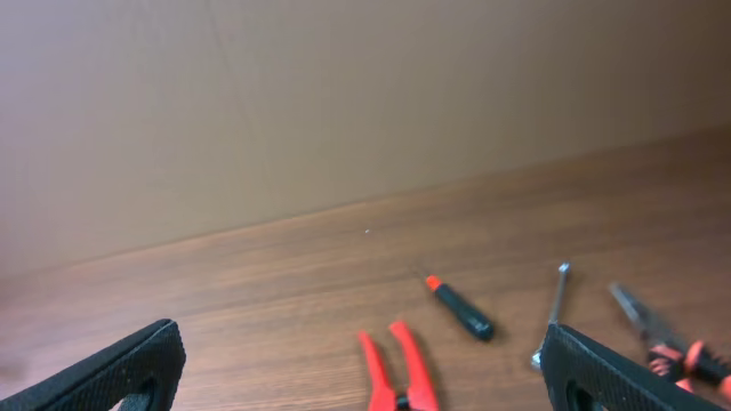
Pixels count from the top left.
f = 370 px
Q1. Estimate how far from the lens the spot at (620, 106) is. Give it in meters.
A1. around 0.562 m

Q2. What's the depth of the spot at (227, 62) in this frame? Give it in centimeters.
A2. around 55.5 cm

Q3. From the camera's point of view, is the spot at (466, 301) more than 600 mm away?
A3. no

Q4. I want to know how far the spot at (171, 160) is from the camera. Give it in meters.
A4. around 0.628 m

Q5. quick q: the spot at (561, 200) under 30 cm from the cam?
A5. no

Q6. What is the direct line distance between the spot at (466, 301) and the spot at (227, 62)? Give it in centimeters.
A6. around 47.5 cm

